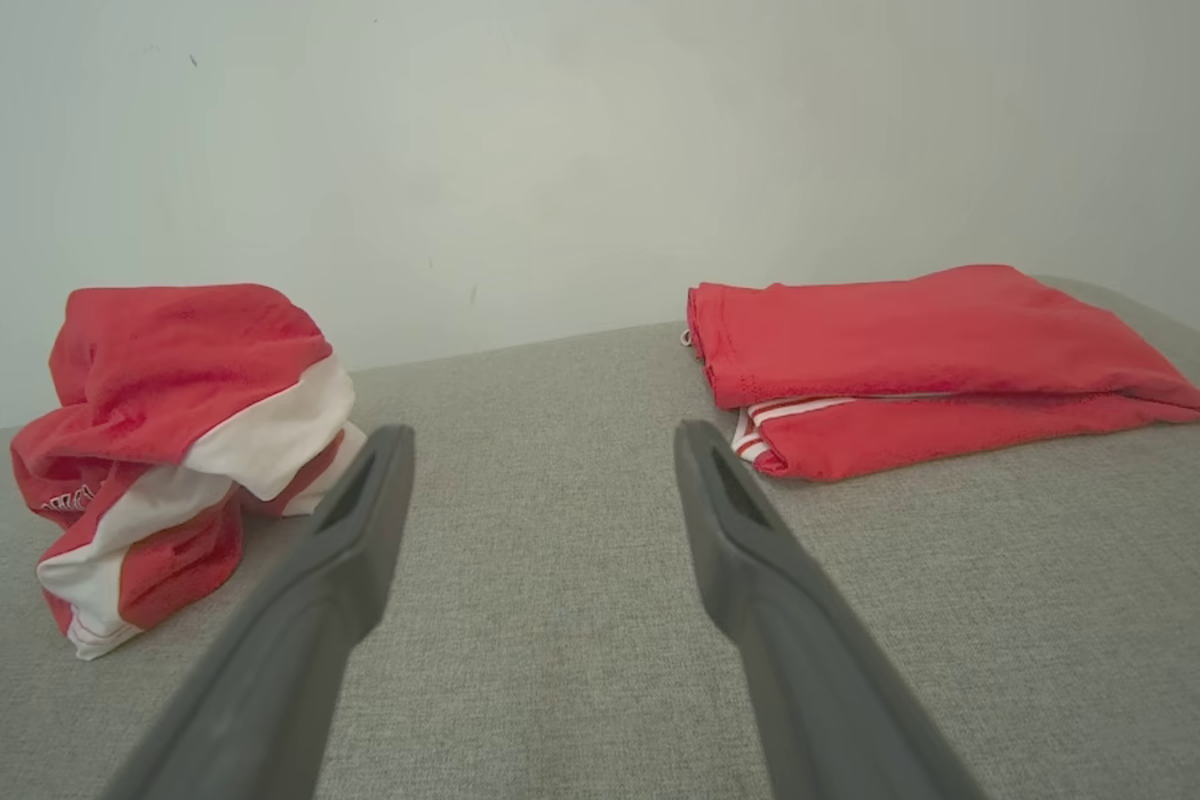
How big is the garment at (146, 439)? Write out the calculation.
Actual size ≈ 14.9 cm
Edge pixels: (31, 508), (322, 335)
Size in pixels = √((322 − 31)² + (508 − 335)²) = 339 px
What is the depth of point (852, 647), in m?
0.07
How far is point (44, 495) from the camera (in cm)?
27.8
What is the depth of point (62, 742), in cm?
23.0
